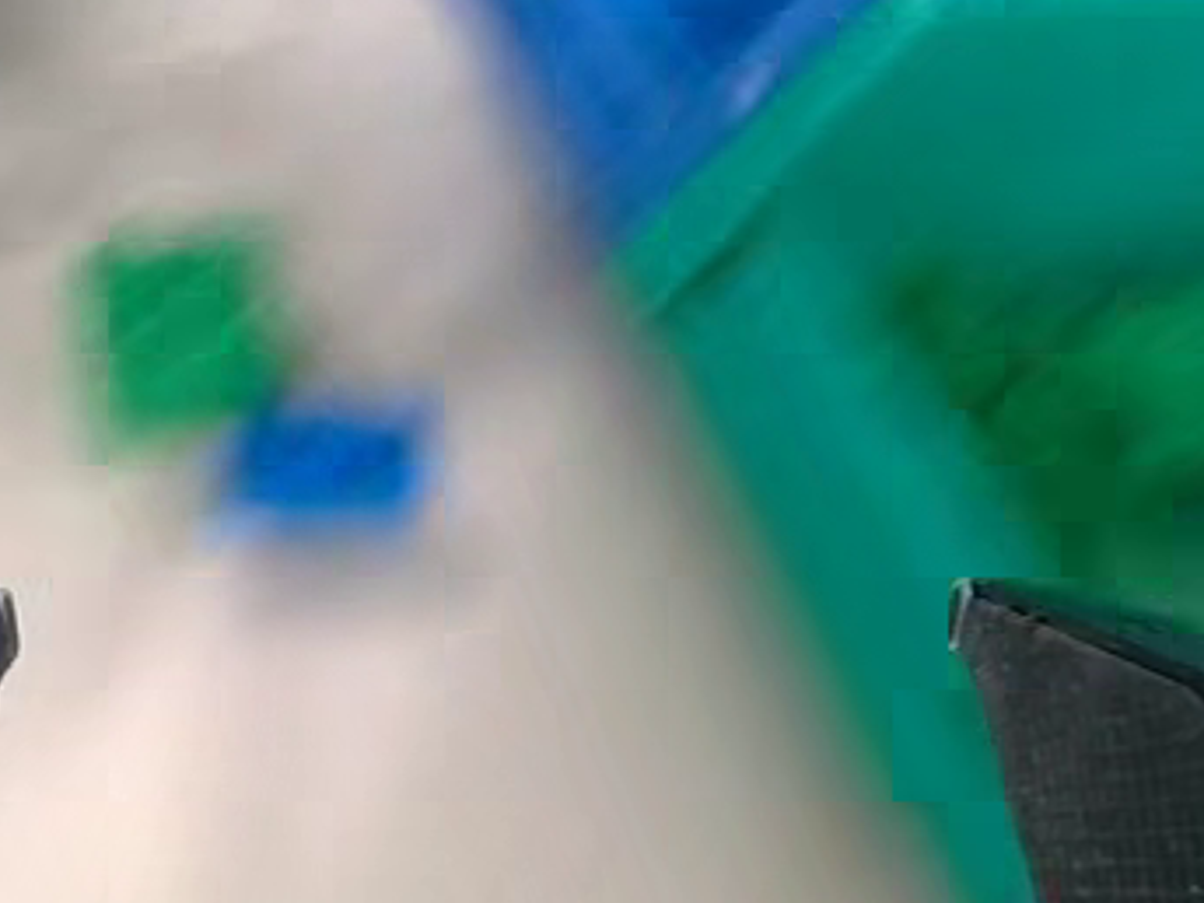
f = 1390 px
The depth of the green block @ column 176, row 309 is 23 cm.
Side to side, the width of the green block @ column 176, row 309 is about 3 cm.
